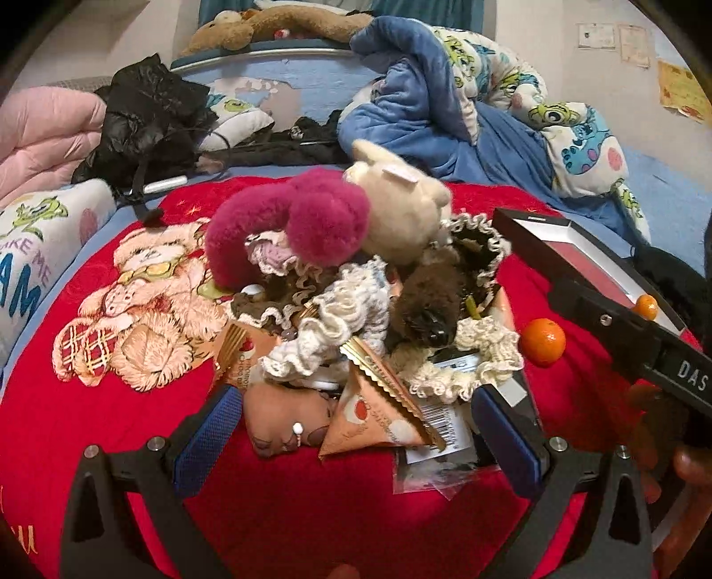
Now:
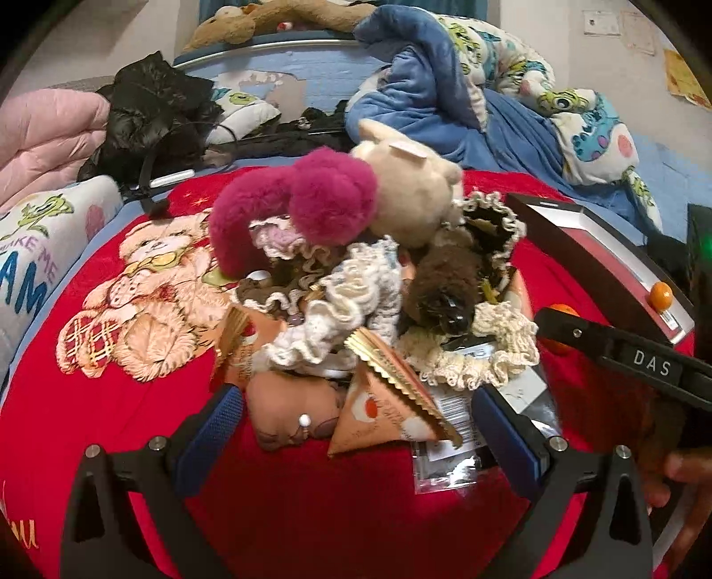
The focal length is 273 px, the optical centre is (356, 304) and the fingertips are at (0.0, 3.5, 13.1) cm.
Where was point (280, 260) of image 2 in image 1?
[274, 276]
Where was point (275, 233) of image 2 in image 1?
[270, 250]
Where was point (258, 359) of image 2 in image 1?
[255, 371]
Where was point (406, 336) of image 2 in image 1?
[397, 353]
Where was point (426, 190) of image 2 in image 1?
[416, 212]
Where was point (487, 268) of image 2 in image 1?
[472, 285]
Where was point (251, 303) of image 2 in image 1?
[246, 318]
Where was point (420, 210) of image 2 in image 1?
[409, 231]
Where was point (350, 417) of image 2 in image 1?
[342, 419]
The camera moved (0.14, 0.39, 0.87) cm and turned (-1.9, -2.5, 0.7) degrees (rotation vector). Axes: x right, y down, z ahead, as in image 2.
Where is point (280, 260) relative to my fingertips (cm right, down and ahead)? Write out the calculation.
In image 1: (274, 276)
Lens distortion: small
Without the rotation = (274, 276) rotated by (1.9, 2.5, -0.7) degrees = (286, 268)
Disparity in y = 268 - 260 = 8 px, too small to triangulate
Estimated depth: about 19.6 cm
Right of the camera: about -5.7 cm
Down from the camera: about -3.3 cm
From the fingertips = (right, down, depth) - fingertips = (-5.7, -3.3, 19.6) - (0.0, 3.5, 13.1) = (-5.7, -6.8, 6.5) cm
Is that point where the fingertips would close? no
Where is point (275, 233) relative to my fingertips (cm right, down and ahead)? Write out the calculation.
In image 1: (270, 250)
Lens distortion: small
Without the rotation = (270, 250) rotated by (1.9, 2.5, -0.7) degrees = (282, 242)
Disparity in y = 242 - 233 = 9 px, too small to triangulate
Estimated depth: about 16.7 cm
Right of the camera: about -5.2 cm
Down from the camera: about -4.6 cm
From the fingertips = (right, down, depth) - fingertips = (-5.2, -4.6, 16.7) - (0.0, 3.5, 13.1) = (-5.2, -8.1, 3.6) cm
Is that point where the fingertips would close? no
